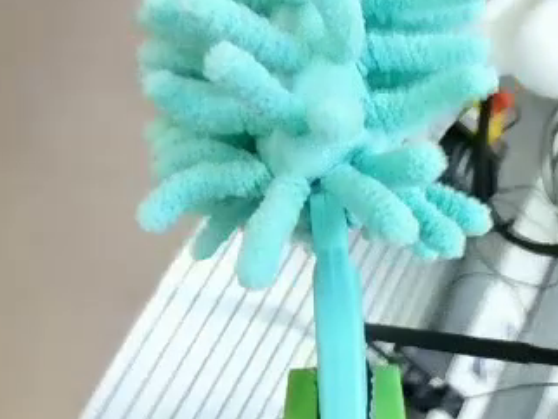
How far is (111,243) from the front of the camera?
1.964ft

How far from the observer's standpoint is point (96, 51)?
590mm

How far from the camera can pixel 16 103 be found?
0.55m

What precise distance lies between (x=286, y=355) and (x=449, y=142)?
474mm

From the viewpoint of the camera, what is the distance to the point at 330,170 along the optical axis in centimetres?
11.9

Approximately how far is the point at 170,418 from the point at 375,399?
709 mm

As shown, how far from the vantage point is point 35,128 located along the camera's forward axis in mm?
557

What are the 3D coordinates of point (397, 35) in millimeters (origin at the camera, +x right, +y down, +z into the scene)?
(23, -35, 121)

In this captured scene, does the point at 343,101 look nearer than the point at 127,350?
Yes

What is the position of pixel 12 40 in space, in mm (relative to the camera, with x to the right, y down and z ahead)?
(-251, -160, 543)

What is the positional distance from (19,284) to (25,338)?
50 mm

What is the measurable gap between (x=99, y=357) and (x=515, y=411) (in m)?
0.77

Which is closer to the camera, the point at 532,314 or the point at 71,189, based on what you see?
the point at 71,189

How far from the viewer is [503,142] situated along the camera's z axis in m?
1.09

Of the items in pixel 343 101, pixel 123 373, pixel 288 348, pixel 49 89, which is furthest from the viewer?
pixel 288 348

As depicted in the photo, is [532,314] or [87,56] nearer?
[87,56]

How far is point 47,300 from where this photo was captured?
560 millimetres

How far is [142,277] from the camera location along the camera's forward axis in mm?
616

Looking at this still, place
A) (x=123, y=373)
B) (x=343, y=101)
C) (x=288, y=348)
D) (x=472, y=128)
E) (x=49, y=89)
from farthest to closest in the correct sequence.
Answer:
(x=472, y=128) > (x=288, y=348) > (x=123, y=373) > (x=49, y=89) > (x=343, y=101)

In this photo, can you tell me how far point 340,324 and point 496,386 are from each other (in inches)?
38.60

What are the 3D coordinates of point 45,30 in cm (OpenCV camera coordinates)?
(-22.5, -17.3, 56.1)

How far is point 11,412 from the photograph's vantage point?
53.1cm

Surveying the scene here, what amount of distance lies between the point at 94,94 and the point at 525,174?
80.4 cm
